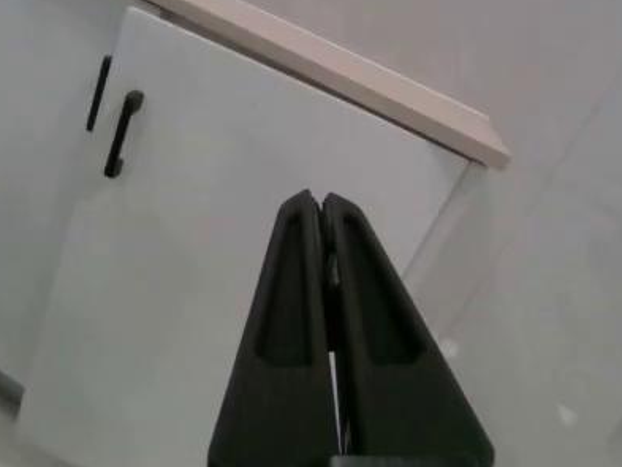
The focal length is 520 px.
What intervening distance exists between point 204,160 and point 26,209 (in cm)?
32.8

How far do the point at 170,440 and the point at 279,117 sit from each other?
52.2 cm

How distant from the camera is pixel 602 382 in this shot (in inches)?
46.55

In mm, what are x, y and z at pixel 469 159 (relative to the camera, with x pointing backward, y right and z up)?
(-544, 163, 77)

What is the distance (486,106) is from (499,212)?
22.8cm

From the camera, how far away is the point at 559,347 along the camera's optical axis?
1.186 meters

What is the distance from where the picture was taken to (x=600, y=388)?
1.189 meters

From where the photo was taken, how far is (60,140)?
0.695 meters

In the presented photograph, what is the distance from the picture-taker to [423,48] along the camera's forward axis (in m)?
1.073

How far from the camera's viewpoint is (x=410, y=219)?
57.5 centimetres

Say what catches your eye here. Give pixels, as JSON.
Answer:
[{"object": "ajar door", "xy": [254, 255]}]

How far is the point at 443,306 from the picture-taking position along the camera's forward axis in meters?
1.234

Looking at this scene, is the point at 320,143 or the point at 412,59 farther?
the point at 412,59

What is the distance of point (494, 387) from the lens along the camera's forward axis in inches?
49.67

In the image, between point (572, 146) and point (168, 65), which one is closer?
point (168, 65)

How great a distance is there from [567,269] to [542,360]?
0.741 ft

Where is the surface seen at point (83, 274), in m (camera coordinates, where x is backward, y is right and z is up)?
(-0.752, -0.340, -0.062)
